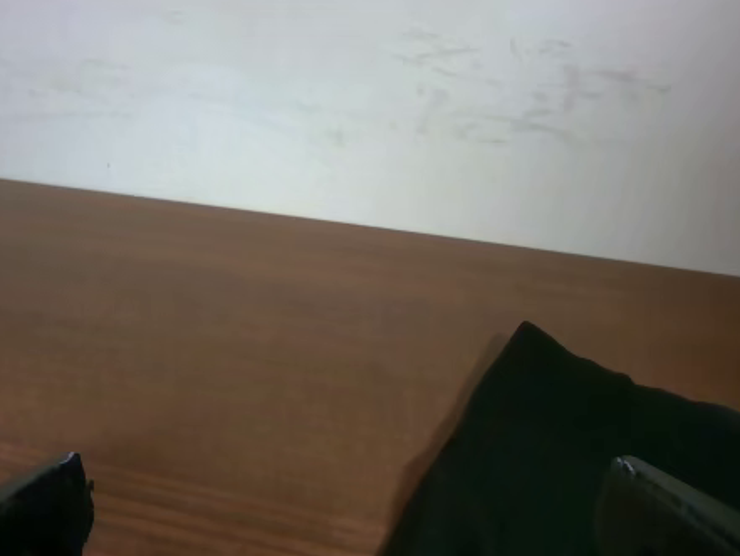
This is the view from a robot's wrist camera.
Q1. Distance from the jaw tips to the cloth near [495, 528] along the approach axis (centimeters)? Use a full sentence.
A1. The forward offset of the cloth near [495, 528] from the gripper's fingertips along the gripper's pointing direction is 12.6 cm.

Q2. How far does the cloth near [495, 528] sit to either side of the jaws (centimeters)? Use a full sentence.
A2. Centering the tool tip on the cloth near [495, 528] calls for a sideways translation of 7.6 cm right.

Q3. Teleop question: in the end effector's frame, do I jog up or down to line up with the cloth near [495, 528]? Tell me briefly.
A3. It's down.

